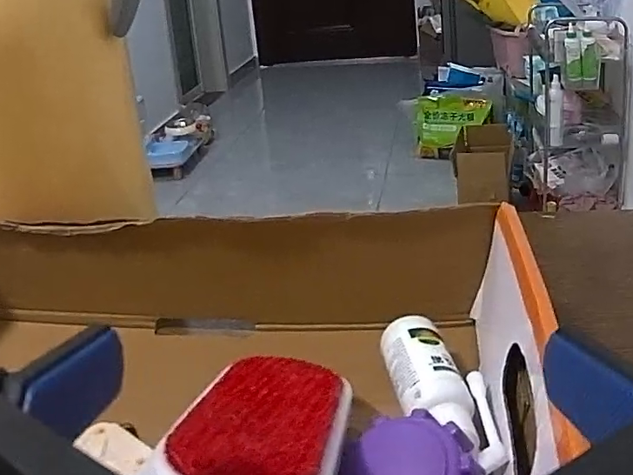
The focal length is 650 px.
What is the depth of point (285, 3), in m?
4.514
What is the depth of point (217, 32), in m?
3.935
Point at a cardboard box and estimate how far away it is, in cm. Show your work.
Pixel: (480, 150)
Opposite edges: (453, 164), (510, 164)
Size in pixels = 510 - 453 = 57 px
True size ≈ 18.0 cm
Depth = focal length · true size / size in pixels = 650 · 18.0 / 57 = 205.3 cm
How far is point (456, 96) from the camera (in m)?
2.613
